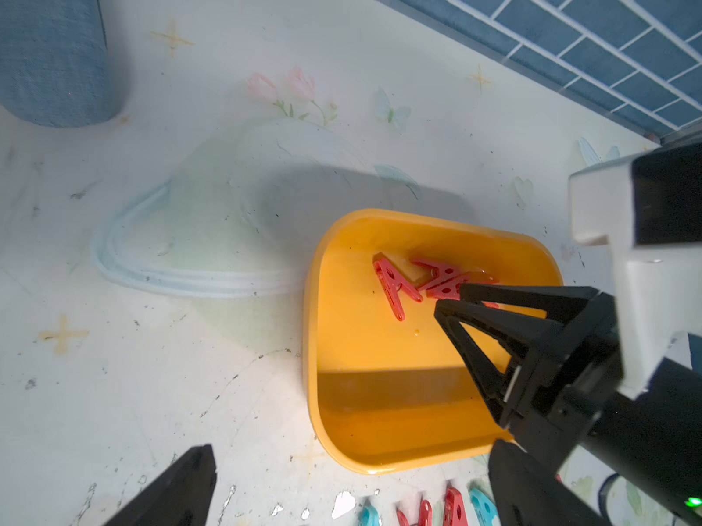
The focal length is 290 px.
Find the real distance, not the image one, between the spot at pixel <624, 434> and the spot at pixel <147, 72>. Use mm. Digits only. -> 348
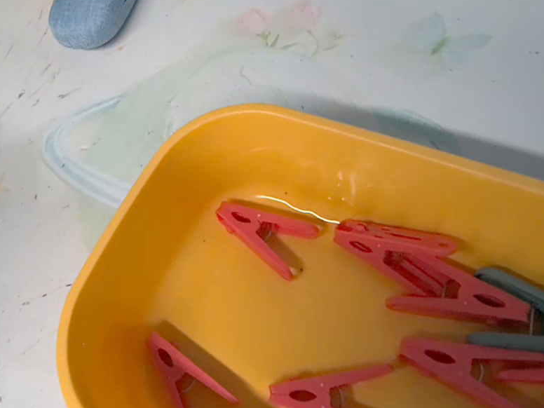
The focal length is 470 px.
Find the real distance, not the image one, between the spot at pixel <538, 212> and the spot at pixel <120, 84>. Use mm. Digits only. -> 271
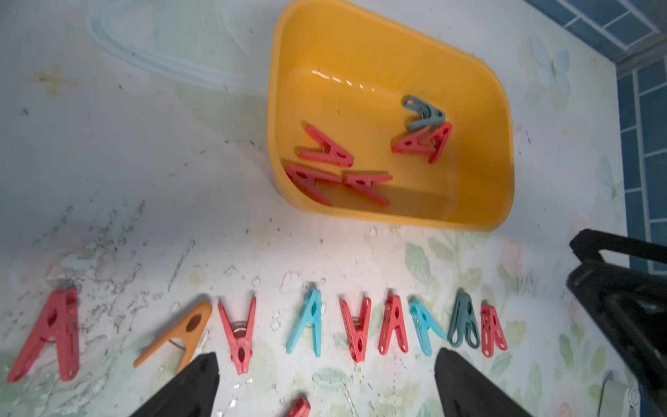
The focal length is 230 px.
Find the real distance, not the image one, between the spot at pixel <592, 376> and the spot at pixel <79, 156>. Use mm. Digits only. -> 684
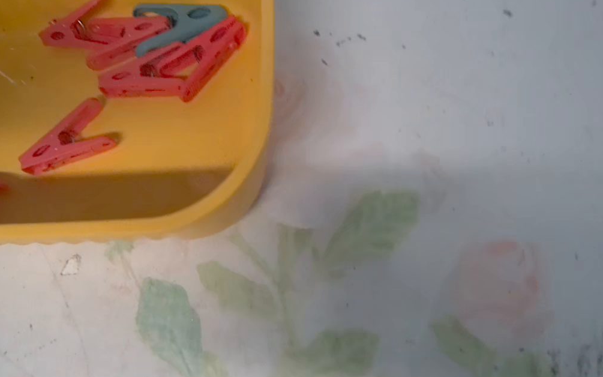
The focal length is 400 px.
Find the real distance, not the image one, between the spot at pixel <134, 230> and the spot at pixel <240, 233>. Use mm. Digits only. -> 75
